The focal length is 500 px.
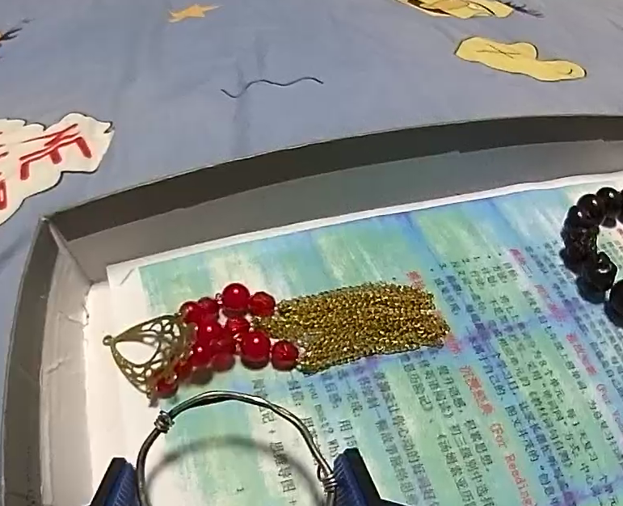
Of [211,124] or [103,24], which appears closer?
[211,124]

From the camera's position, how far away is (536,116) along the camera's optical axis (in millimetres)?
198

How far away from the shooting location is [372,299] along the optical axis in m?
0.167

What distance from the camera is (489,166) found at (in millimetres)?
202

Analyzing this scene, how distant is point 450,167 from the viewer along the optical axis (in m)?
0.197

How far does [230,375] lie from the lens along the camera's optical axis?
145 mm

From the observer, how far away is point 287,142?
23.5cm

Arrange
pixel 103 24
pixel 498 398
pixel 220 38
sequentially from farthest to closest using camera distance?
pixel 103 24 → pixel 220 38 → pixel 498 398

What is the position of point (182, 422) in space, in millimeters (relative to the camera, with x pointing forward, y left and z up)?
(133, 37, -48)

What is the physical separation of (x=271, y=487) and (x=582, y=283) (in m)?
0.138

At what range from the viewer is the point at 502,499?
11.7 centimetres

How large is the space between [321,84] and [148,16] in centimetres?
22.8

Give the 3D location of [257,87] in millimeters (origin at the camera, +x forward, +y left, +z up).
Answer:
(279, 29, 97)

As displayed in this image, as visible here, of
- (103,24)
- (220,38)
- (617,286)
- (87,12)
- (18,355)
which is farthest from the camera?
(87,12)

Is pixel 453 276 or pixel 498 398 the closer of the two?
pixel 498 398

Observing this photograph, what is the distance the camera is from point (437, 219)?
0.195m

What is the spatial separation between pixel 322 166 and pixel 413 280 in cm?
5.2

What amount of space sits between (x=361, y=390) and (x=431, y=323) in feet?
0.115

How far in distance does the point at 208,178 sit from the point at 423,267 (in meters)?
0.082

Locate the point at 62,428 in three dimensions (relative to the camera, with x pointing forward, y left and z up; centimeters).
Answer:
(12.0, 6.9, -4.8)

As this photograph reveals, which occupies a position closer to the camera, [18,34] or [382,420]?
[382,420]

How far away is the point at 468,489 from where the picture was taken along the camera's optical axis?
0.119 m

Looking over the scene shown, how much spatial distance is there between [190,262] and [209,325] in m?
0.034
